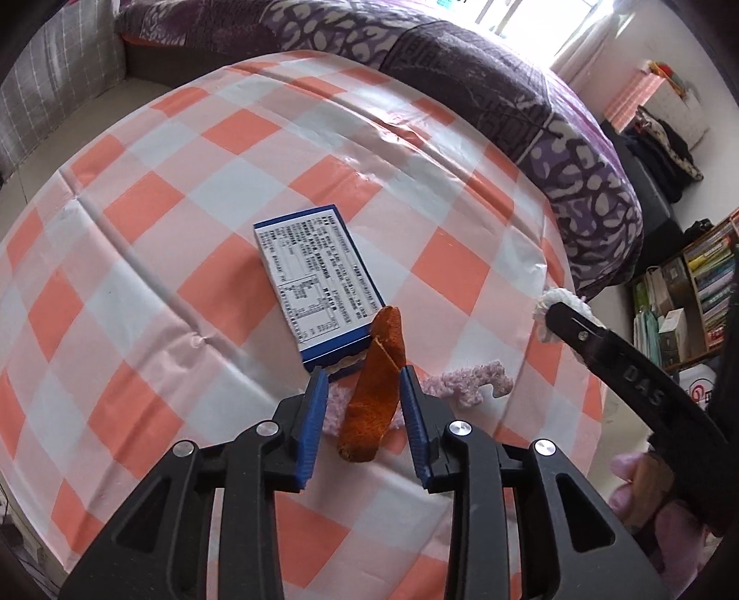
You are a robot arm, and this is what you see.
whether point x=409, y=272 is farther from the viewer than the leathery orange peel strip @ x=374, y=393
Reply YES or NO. YES.
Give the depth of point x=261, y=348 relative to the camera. It's roughly 15.5cm from the lens.
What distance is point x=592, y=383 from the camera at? It's 22.3cm away.
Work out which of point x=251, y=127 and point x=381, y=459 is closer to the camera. Point x=381, y=459 is nearer the lens.
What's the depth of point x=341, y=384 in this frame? Close to 16.0cm.
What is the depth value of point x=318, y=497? 13.3cm, roughly.
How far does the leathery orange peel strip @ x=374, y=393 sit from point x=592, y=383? My estimate is 25.6cm.
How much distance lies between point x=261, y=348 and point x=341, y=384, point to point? Just about 5.0cm.
